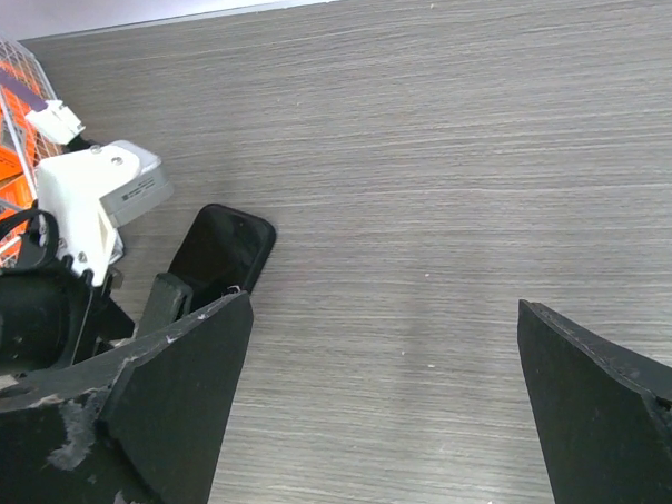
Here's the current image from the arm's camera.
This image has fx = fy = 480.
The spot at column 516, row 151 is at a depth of 35cm.
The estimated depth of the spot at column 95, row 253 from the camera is 27cm.
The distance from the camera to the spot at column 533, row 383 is 13cm.
